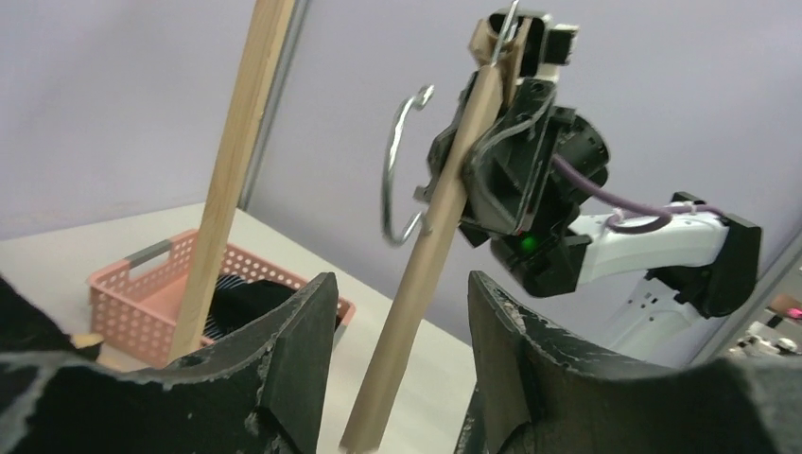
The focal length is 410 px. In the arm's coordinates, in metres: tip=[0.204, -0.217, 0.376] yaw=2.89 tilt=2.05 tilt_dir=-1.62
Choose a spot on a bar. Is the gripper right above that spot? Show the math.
Bar: pixel (427, 265)
Going straight down, the gripper lands: below the picture
Gap right in the picture ≈ 0.014 m
Gap up in the picture ≈ 0.037 m
Picture right, in the arm's axes = (cos(yaw), sin(yaw)) = (cos(2.89), sin(2.89)) = (-0.969, 0.249)
Picture up, in the arm's axes = (-sin(yaw), cos(yaw)) = (-0.249, -0.969)
Move = gap right × picture right + gap up × picture up = 0.014 × (-0.969, 0.249) + 0.037 × (-0.249, -0.969) = (-0.023, -0.032) m
New position = tip + move = (0.204, -0.217) + (-0.023, -0.032) = (0.181, -0.249) m
Length of the move = √((-0.023)² + (-0.032)²) = 0.039 m
Lined up (within 0.02 m)? 0.039 ≥ 0.02, so no
